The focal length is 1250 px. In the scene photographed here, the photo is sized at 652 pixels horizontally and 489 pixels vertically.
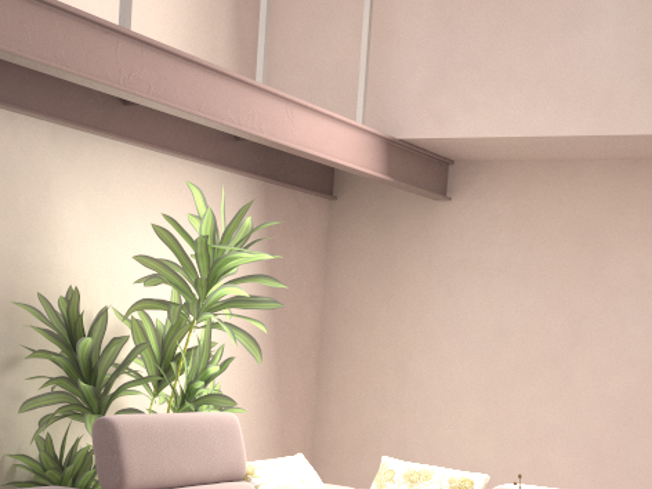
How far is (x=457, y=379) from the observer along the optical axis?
21.9 ft

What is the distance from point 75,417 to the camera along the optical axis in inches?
191

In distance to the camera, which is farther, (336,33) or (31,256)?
(336,33)

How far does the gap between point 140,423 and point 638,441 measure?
2.98 meters

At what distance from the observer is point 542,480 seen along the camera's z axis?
639cm

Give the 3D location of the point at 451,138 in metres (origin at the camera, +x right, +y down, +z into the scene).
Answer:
(0.59, -0.48, 6.13)

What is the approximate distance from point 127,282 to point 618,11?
8.08ft

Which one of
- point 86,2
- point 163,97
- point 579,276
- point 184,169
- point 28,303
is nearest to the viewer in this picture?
point 163,97

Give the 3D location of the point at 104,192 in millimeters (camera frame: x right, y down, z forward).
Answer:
(-940, -206, 5451)

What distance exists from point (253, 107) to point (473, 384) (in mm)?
2230

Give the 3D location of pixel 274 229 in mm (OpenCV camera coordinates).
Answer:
(-269, -63, 6658)

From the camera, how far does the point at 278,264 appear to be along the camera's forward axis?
6701 millimetres

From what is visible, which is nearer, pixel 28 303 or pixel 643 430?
pixel 28 303

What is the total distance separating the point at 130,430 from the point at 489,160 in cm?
318

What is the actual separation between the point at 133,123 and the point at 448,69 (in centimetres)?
154

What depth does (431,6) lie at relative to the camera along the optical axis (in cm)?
623

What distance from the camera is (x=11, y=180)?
195 inches

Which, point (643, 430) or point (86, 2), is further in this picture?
point (643, 430)

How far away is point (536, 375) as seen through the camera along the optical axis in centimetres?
648

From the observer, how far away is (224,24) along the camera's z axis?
21.0ft

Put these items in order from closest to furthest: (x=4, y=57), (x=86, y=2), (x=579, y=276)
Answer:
(x=4, y=57)
(x=86, y=2)
(x=579, y=276)

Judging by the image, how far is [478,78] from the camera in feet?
19.9

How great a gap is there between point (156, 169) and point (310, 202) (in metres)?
1.38
